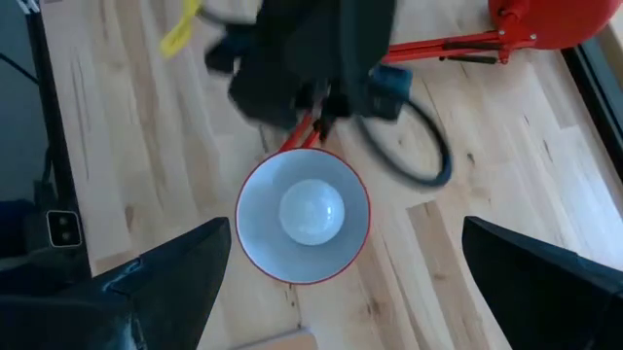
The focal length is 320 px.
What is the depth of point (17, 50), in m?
0.42
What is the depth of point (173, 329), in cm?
7.3
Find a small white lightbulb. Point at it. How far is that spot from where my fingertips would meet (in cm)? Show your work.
Where the fingertips would meet: pixel (348, 229), depth: about 10.9 cm
Small white lightbulb: pixel (311, 211), depth: about 28.7 cm
Ahead = object depth - fingertip depth = 28.7 - 10.9 = 17.8 cm
Right of the fingertips: about -1.6 cm
Down from the fingertips: about 1.4 cm
Distance = sqrt(ahead^2 + right^2 + down^2) = sqrt(17.8^2 + (-1.6)^2 + 1.4^2) = 17.9 cm
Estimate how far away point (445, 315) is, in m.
0.41
